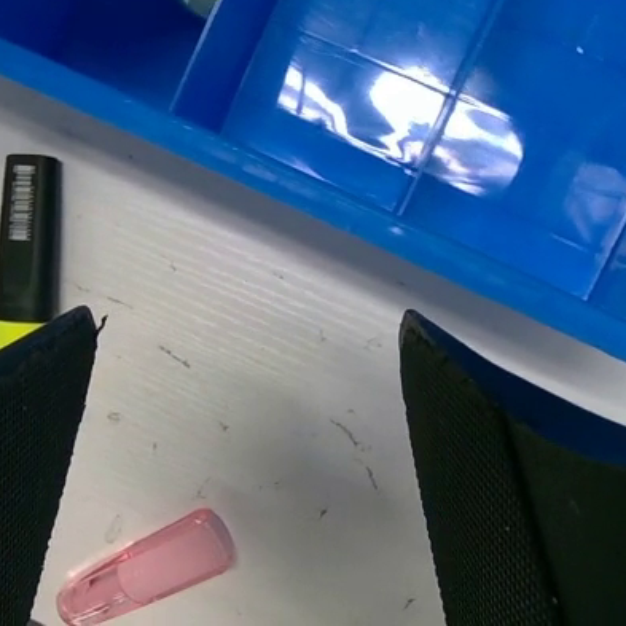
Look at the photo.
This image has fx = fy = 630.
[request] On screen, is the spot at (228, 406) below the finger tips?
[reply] Yes.
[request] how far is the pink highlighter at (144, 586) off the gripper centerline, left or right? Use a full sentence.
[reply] Relative to the jaws, the side-to-side position of the pink highlighter at (144, 586) is 2.0 inches to the left.
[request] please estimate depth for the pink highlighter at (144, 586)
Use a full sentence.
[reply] The pink highlighter at (144, 586) is at a depth of 10.8 inches.
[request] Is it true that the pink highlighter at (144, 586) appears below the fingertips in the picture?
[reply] Yes.
